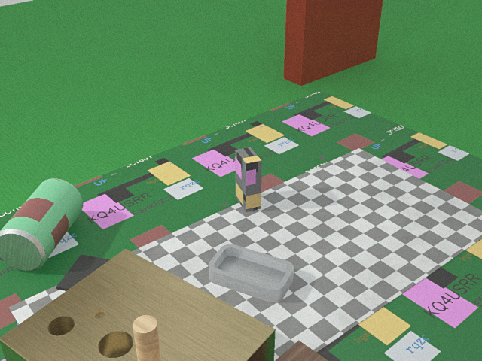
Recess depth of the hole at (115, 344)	3.1 cm
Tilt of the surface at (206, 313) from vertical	90°
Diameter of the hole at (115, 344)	3.2 cm
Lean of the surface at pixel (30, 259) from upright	0°
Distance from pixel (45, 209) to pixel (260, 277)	28.5 cm
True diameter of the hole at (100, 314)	1.2 cm
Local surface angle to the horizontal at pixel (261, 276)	0°
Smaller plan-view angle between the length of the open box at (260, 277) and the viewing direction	64°
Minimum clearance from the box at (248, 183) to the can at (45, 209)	21.7 cm
